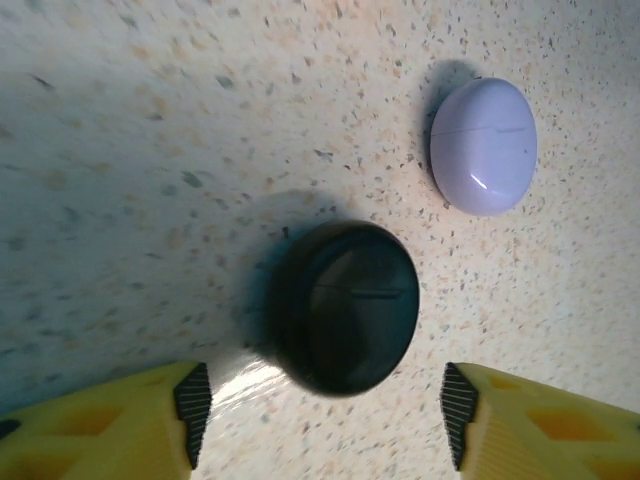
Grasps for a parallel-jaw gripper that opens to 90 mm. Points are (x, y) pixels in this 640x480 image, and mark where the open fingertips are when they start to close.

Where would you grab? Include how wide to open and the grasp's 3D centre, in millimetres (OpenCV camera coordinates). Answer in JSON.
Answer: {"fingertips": [[294, 426], [365, 191]], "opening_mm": 71, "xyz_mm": [3, 19, 114]}

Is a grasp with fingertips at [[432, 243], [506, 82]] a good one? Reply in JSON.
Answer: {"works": true}

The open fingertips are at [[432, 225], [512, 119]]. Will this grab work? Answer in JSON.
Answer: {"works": true}

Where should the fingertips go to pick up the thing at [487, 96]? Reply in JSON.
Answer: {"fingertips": [[460, 53], [476, 243]]}

